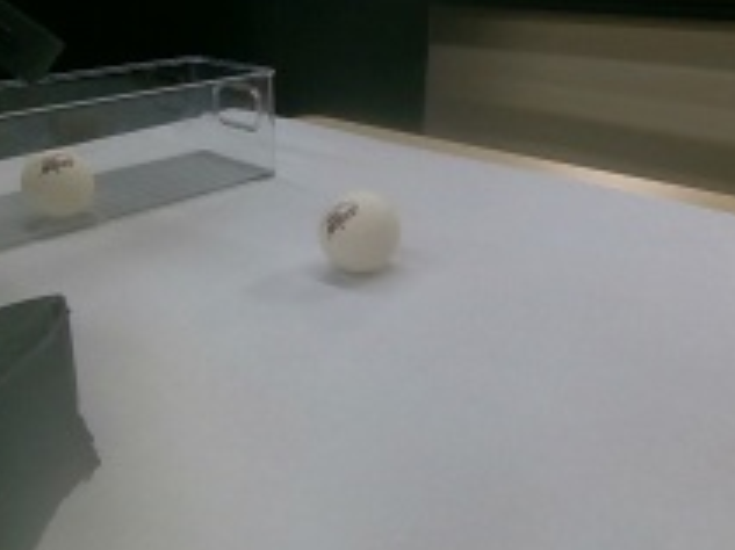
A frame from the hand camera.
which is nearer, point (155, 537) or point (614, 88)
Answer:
Point (155, 537) is nearer.
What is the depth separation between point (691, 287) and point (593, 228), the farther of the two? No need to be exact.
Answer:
Point (593, 228) is 7 centimetres farther back.
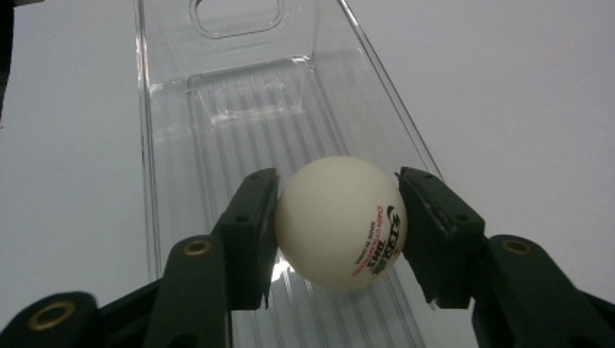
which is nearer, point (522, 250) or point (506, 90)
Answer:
Point (522, 250) is nearer.
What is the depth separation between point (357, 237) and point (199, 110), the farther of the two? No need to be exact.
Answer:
Point (199, 110) is 13 centimetres farther back.
